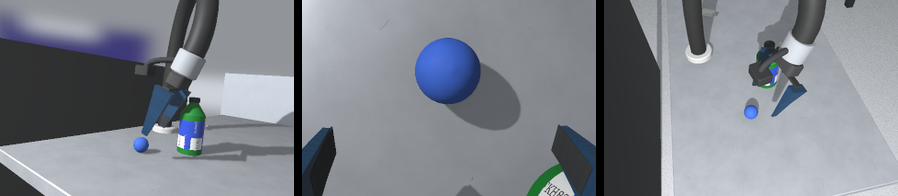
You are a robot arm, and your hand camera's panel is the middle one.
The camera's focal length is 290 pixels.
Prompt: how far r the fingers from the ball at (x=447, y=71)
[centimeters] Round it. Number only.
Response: 4

